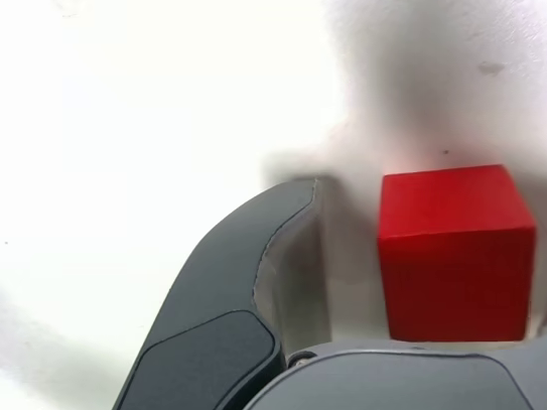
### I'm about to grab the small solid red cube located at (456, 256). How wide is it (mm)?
Best guess: 40 millimeters.

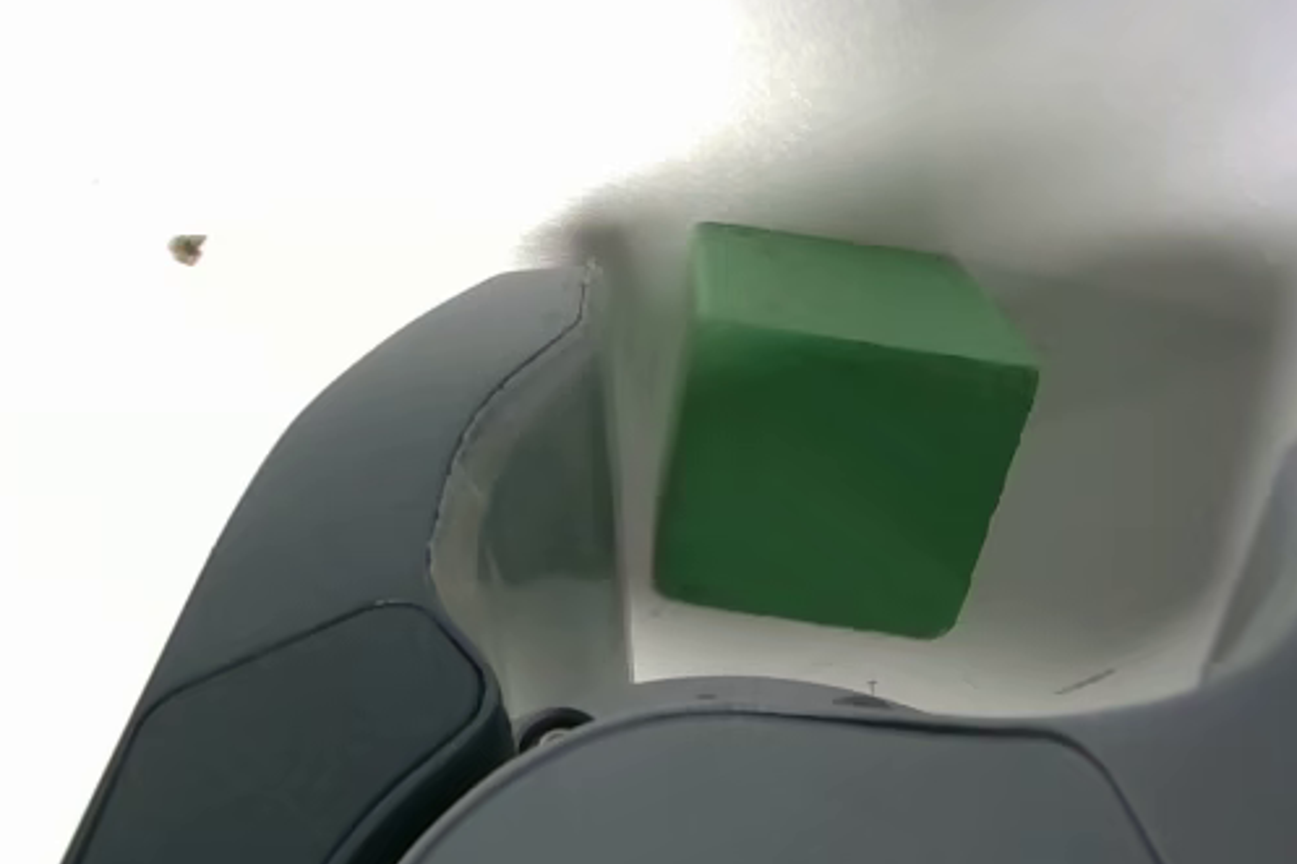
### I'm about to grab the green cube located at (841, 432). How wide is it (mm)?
Best guess: 41 millimeters.

